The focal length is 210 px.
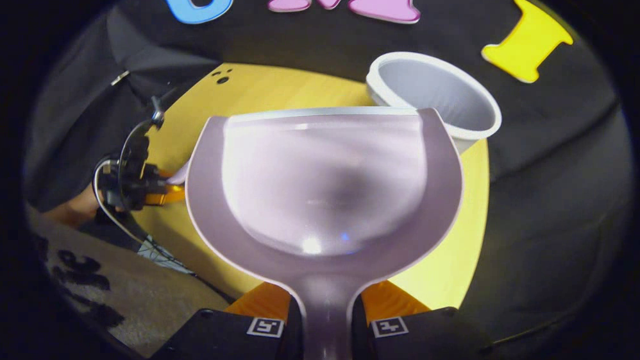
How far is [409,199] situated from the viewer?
0.524ft

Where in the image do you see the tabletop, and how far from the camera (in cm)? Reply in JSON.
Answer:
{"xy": [274, 93], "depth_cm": 56.0}

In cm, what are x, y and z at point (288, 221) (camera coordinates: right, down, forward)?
(-2.6, 4.0, 16.7)

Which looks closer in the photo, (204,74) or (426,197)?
(426,197)

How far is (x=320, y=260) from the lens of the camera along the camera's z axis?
14.7 centimetres

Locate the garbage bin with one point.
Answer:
[435,99]

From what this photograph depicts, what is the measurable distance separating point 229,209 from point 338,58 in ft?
1.801

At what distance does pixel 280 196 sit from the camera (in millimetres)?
174

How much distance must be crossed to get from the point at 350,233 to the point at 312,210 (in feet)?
0.124

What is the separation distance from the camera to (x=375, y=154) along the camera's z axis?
0.561 feet

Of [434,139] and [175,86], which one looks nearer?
[434,139]

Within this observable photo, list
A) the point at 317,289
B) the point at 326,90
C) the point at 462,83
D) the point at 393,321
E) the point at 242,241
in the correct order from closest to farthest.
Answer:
the point at 393,321 → the point at 317,289 → the point at 242,241 → the point at 462,83 → the point at 326,90

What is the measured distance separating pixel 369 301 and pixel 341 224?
0.267 ft

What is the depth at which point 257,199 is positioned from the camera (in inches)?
6.88

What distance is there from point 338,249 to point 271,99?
21.23 inches

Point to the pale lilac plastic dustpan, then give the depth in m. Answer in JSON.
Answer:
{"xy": [326, 193], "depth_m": 0.172}

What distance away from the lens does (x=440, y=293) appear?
0.302m

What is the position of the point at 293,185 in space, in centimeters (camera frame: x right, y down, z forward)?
(-2.3, 0.5, 17.6)

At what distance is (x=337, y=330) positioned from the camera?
0.237 ft

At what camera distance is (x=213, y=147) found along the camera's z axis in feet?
0.561
